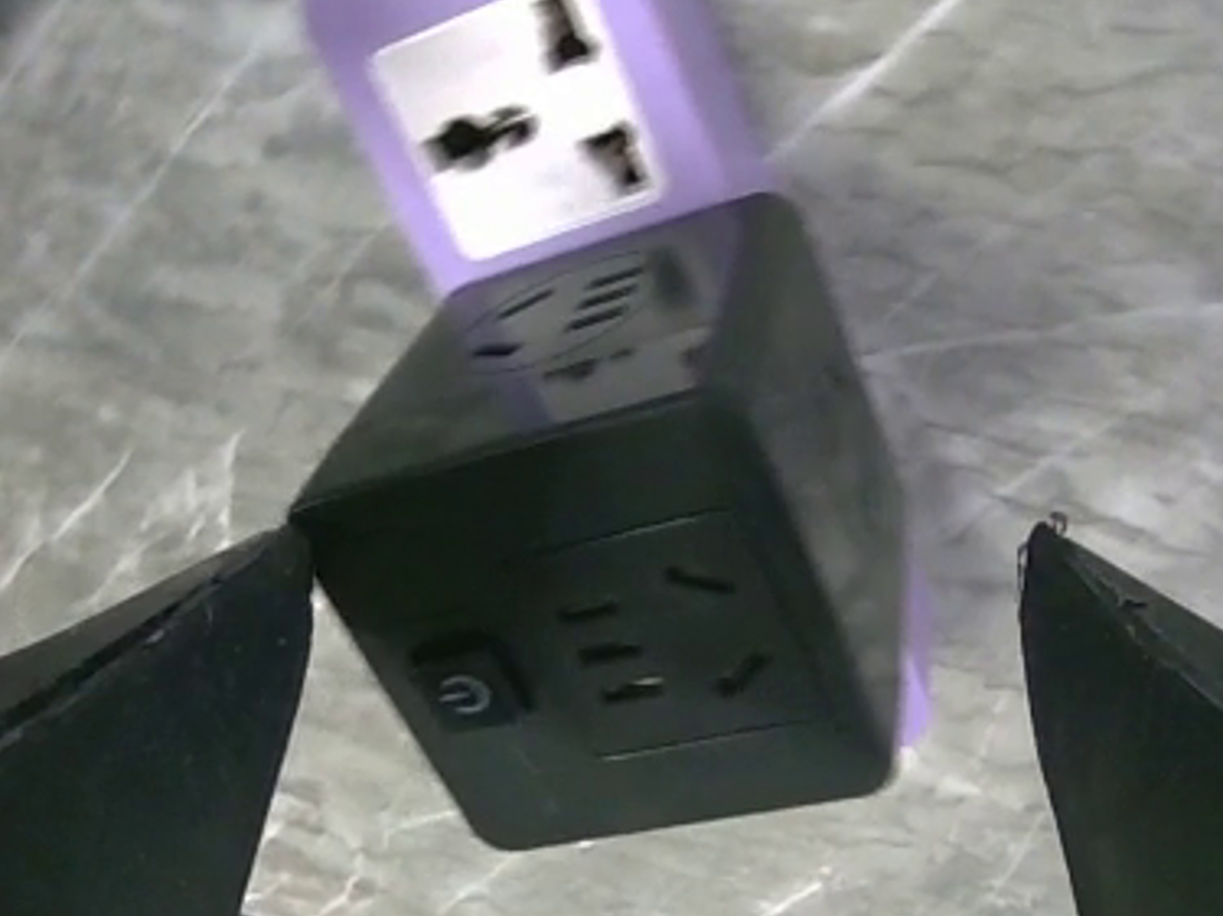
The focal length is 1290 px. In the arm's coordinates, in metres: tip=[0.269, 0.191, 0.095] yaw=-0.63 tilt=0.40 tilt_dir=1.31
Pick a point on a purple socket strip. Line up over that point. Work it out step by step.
Purple socket strip: pixel (516, 86)
Spot straight below the gripper: (657, 559)
Gap right in the image ≈ -0.030 m
Gap up in the image ≈ 0.040 m
Image right, in the arm's axes = (cos(yaw), sin(yaw)) = (cos(-0.63), sin(-0.63)) = (0.808, -0.589)
Image up, in the arm's axes = (-sin(yaw), cos(yaw)) = (0.589, 0.808)
Move = gap right × image right + gap up × image up = -0.030 × (0.808, -0.589) + 0.040 × (0.589, 0.808) = (-0.001, 0.050) m
New position = tip + move = (0.269, 0.191) + (-0.001, 0.050) = (0.268, 0.241) m
Distance to move = √((-0.001)² + 0.050²) = 0.050 m
Lined up already (within 0.02 m)? 0.050 ≥ 0.02, so no
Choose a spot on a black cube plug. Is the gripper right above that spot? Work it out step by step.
Black cube plug: pixel (631, 523)
Spot straight below the gripper: (657, 559)
Gap right in the image ≈ -0.001 m
Gap up in the image ≈ 0.009 m
Image right, in the arm's axes = (cos(yaw), sin(yaw)) = (cos(-0.63), sin(-0.63)) = (0.808, -0.589)
Image up, in the arm's axes = (-sin(yaw), cos(yaw)) = (0.589, 0.808)
Move = gap right × image right + gap up × image up = -0.001 × (0.808, -0.589) + 0.009 × (0.589, 0.808) = (0.004, 0.008) m
New position = tip + move = (0.269, 0.191) + (0.004, 0.008) = (0.273, 0.199) m
Distance to move = √(0.004² + 0.008²) = 0.009 m
Lined up (within 0.02 m)? 0.009 < 0.02, so yes
